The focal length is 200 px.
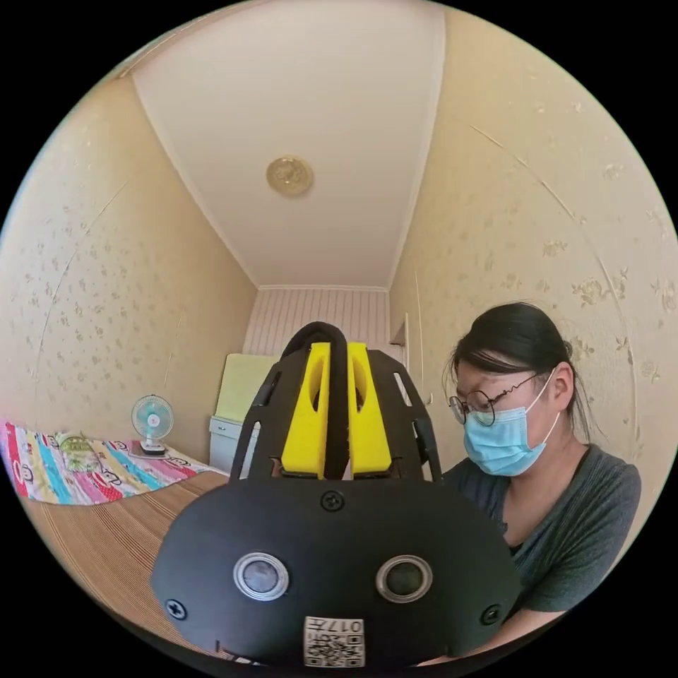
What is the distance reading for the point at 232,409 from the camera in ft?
7.323

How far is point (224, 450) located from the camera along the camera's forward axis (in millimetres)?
1964

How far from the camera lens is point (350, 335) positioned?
9.609 feet
